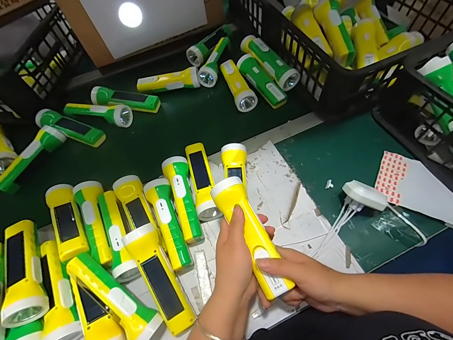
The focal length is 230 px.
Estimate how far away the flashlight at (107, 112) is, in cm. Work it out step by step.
Endpoints: (65, 105), (132, 121)
Real size ~ 17.5 cm
Size in pixels = sqrt((132 - 65)**2 + (121 - 105)**2) = 69 px
Distance = focal length * real size / size in pixels = 230 * 17.5 / 69 = 58.3 cm
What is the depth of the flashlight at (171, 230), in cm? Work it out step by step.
Endpoints: (153, 179), (183, 270)
Real size ~ 17.7 cm
Size in pixels = sqrt((183 - 153)**2 + (270 - 179)**2) = 96 px
Distance = focal length * real size / size in pixels = 230 * 17.7 / 96 = 42.4 cm
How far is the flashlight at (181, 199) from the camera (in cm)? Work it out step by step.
Endpoints: (172, 156), (197, 243)
Real size ~ 17.5 cm
Size in pixels = sqrt((197 - 172)**2 + (243 - 156)**2) = 91 px
Distance = focal length * real size / size in pixels = 230 * 17.5 / 91 = 44.2 cm
